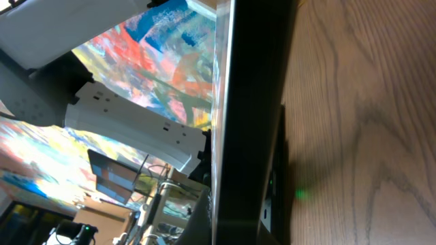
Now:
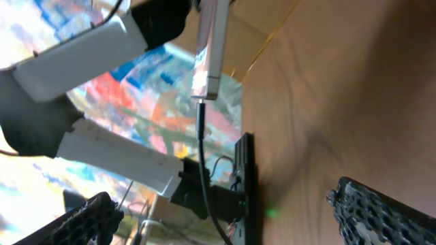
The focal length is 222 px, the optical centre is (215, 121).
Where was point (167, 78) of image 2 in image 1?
[188, 39]
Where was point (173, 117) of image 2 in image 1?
[194, 82]
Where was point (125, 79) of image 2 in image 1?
[143, 39]
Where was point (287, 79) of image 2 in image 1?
[332, 40]
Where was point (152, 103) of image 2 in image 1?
[173, 66]
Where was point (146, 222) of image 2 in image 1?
[165, 184]
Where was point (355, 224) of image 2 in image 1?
on the gripper
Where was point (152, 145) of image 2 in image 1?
[172, 111]
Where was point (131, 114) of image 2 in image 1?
[151, 77]
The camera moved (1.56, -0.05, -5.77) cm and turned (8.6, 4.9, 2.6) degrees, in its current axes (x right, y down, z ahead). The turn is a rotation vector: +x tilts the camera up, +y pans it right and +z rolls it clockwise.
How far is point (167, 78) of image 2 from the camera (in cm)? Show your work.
Same point in image 1: (188, 39)
Lens distortion: small
With the camera's turn undone = (188, 39) rotated by (-8.6, -4.9, -2.6) degrees = (167, 76)
Shift in y = 76 - 78 = -2 px, too small to triangulate
Depth ~ 99.1 cm
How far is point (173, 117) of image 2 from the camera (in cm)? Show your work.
Same point in image 1: (194, 82)
Lens distortion: small
With the camera's turn undone = (194, 82) rotated by (-8.6, -4.9, -2.6) degrees = (174, 117)
Shift in x = 174 - 173 = 1 px, too small to triangulate
Depth ~ 115.1 cm
